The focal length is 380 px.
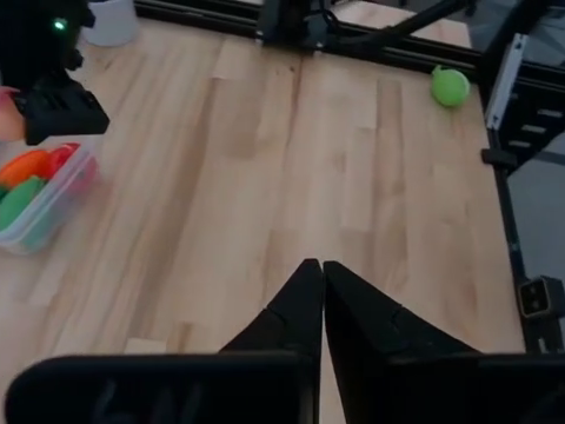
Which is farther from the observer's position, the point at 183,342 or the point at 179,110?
the point at 179,110

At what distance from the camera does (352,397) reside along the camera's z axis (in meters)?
0.078

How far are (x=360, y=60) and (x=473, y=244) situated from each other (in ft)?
1.268

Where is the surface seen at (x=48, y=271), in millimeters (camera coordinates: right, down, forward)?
(-273, 69, 445)

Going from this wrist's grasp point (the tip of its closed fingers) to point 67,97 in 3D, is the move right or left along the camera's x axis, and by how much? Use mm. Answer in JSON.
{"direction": "left", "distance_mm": 190}

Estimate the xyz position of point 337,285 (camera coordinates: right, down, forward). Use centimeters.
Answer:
(1.3, 1.7, 8.8)

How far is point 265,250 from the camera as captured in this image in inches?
19.36

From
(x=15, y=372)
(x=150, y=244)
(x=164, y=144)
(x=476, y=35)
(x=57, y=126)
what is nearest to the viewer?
(x=57, y=126)

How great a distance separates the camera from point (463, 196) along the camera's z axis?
0.574 m

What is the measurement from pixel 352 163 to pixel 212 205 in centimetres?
22.1

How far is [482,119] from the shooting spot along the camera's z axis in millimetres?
663

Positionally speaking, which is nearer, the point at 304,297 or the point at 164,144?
the point at 304,297

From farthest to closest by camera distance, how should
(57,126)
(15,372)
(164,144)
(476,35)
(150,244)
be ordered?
(476,35) > (164,144) > (150,244) > (15,372) > (57,126)

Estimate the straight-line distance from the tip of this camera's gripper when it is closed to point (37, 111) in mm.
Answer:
298

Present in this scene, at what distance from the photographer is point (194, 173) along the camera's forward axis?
1.758ft

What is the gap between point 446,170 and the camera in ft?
1.954

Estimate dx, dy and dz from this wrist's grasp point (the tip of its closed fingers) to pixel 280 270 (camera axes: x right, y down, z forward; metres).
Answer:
(-0.014, 0.053, 0.371)

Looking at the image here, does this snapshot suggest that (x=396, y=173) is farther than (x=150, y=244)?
Yes

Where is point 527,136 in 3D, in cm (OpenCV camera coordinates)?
(51.0, -15.7, 77.9)

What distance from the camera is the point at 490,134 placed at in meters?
0.648

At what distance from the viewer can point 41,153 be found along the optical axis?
18.52 inches

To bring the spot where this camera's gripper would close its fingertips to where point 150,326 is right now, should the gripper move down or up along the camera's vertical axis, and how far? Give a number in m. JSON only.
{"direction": "down", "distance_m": 0.109}

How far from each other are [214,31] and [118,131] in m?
0.275

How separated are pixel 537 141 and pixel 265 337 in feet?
2.995

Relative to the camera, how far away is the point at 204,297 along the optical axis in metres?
0.452

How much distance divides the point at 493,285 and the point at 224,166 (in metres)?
0.405

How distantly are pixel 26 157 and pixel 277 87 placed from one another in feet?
1.236
